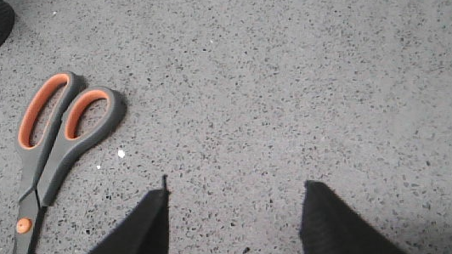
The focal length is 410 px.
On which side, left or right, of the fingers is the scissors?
left
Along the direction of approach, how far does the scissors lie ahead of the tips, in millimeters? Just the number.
167
